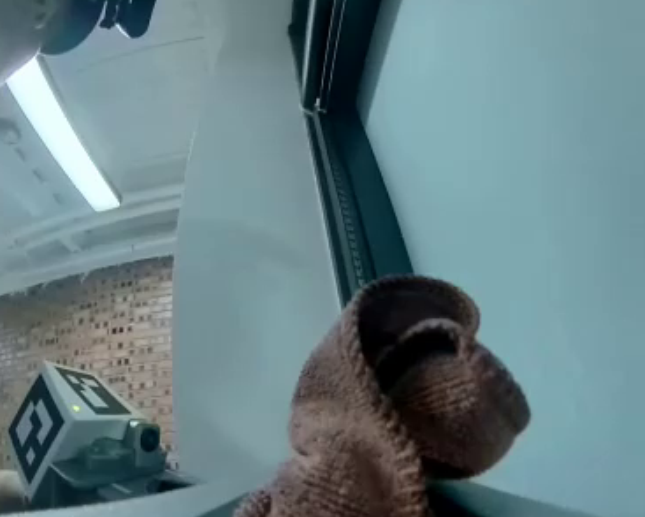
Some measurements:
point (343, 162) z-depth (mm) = 488
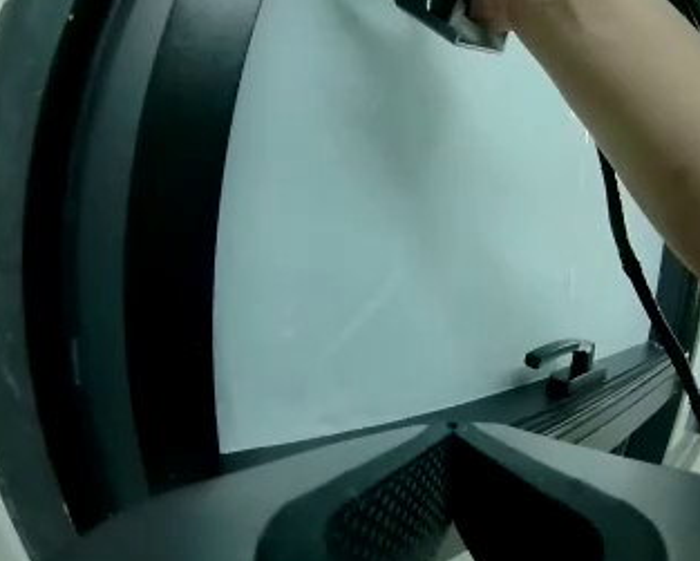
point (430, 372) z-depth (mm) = 298
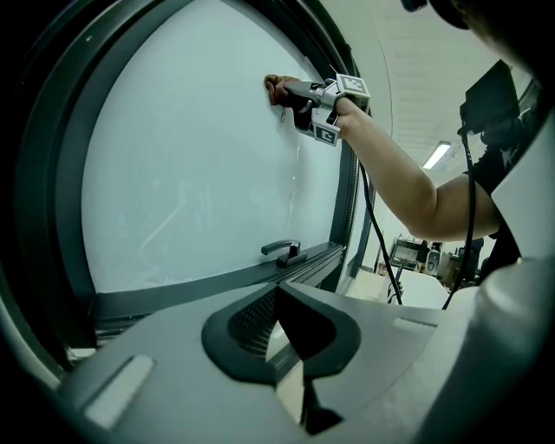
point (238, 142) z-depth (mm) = 216
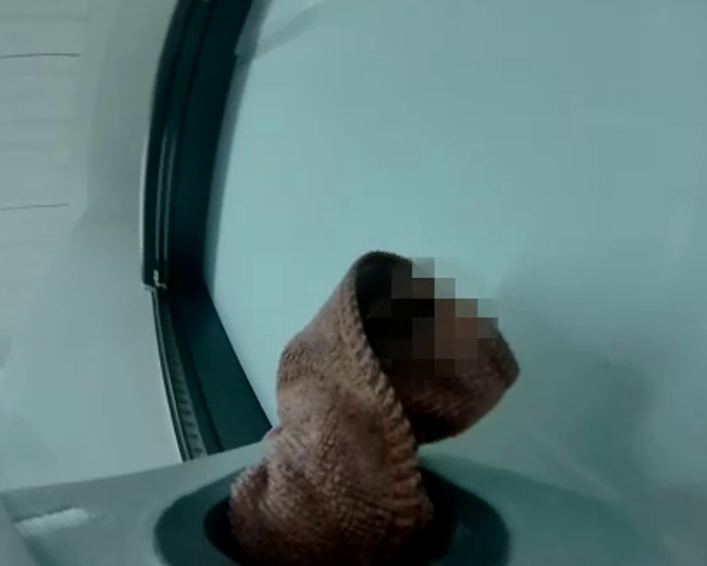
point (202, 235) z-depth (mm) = 426
